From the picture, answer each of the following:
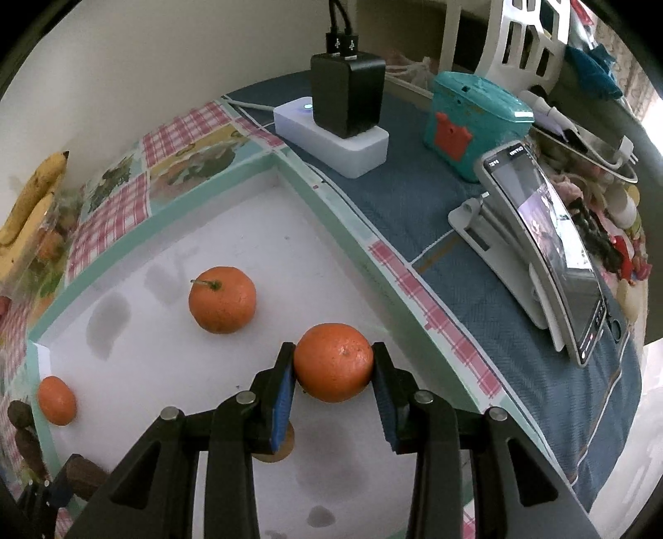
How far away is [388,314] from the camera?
0.126 metres

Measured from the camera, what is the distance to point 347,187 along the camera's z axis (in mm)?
187

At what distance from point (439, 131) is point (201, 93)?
0.352m

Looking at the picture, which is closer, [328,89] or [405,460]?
[405,460]

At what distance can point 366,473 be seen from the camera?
10.2cm

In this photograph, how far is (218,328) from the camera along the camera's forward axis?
0.386 feet

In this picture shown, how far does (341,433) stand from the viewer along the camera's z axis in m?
0.111

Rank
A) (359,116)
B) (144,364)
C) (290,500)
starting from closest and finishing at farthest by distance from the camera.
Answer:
(290,500)
(144,364)
(359,116)

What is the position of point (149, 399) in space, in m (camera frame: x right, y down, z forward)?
(-0.110, 0.070, 0.115)

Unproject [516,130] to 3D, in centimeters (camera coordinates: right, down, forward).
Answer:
(14.8, -12.3, 13.3)

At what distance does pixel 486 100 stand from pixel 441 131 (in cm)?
5.9

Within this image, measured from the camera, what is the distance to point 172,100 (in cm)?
25.4

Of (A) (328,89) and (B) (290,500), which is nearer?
(B) (290,500)

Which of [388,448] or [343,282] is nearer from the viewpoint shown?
[388,448]

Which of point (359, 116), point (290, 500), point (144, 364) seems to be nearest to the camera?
point (290, 500)

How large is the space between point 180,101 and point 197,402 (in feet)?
1.341

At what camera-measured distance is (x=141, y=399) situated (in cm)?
11.4

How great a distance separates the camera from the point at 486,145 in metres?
0.149

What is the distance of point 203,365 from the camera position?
4.93 inches

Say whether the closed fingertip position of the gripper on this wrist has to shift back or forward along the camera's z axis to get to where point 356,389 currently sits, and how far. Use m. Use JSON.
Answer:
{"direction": "back", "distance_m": 0.030}

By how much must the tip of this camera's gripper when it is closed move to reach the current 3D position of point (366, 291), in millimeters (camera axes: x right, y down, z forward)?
(18, -33, 6)

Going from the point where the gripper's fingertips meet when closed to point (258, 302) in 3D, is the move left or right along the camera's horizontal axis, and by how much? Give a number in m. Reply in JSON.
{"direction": "left", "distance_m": 0.042}

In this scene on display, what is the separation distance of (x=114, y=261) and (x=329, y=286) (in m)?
0.159

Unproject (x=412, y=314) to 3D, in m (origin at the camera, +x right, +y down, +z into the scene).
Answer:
(0.036, 0.013, 0.108)

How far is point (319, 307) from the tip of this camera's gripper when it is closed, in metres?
0.027

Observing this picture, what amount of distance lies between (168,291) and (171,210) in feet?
0.181

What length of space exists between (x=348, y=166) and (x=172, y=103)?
324mm
